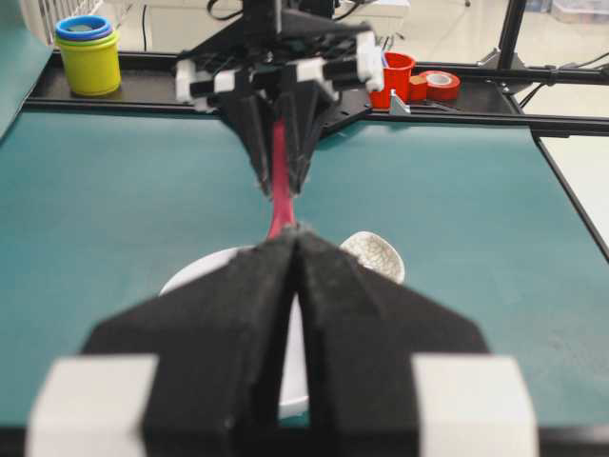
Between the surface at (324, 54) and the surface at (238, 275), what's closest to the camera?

Between the surface at (324, 54) and the surface at (238, 275), the one more in the foreground is the surface at (238, 275).

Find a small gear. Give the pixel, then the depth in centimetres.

I can't see the small gear here.

